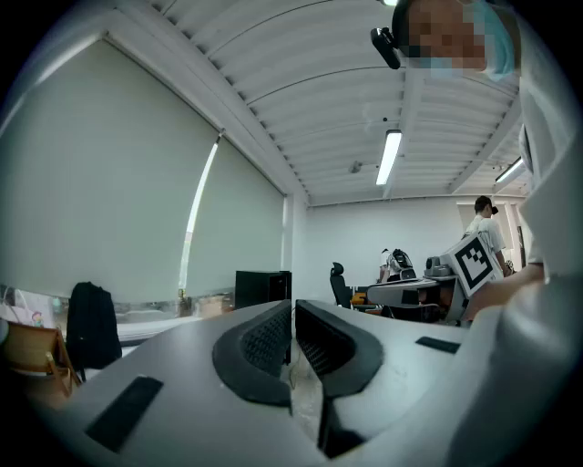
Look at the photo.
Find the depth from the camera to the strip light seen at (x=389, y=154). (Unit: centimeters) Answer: about 147.4 cm
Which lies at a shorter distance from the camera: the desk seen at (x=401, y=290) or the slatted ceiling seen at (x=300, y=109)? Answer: the desk
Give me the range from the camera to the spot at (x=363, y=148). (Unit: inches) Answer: about 73.9 in
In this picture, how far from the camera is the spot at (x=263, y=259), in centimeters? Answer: about 202.6 cm
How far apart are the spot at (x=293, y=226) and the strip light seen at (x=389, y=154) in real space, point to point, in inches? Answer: about 79.4 in
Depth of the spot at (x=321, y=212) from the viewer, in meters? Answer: about 3.616 m
